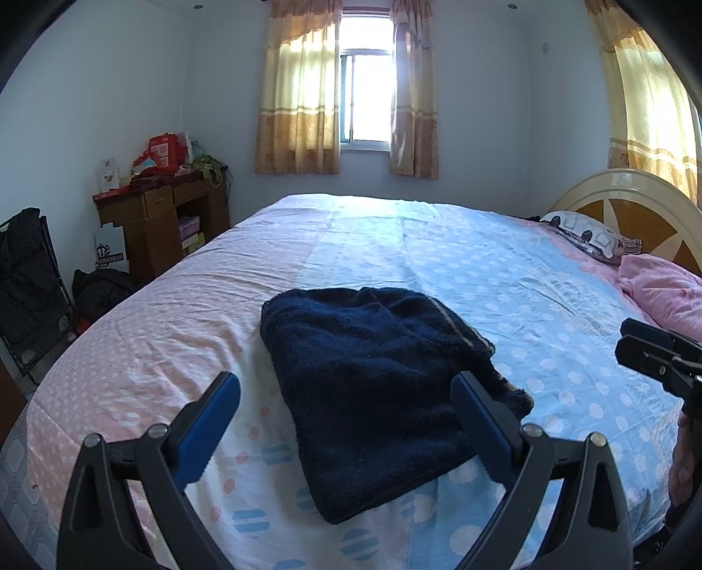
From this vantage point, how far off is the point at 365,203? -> about 1.24 meters
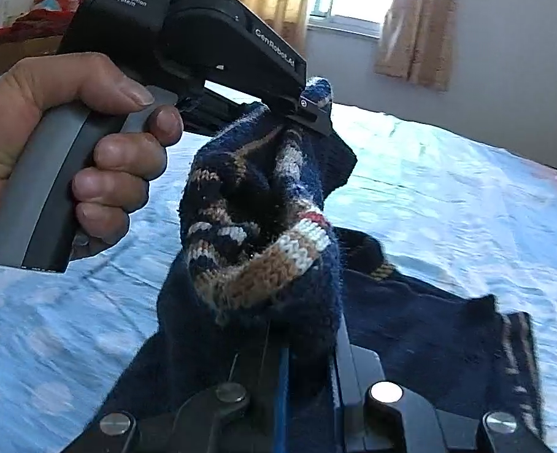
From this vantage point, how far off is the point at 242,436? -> about 0.07 meters
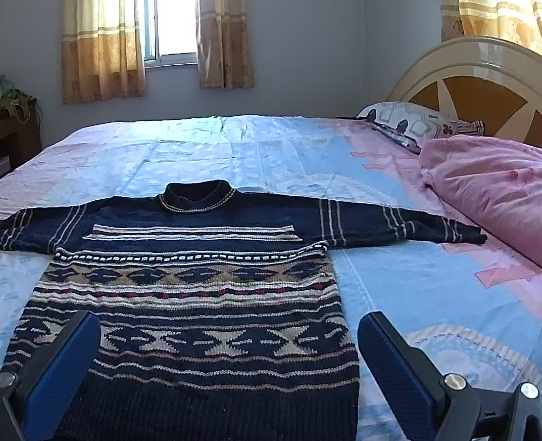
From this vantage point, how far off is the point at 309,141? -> about 1.13 meters
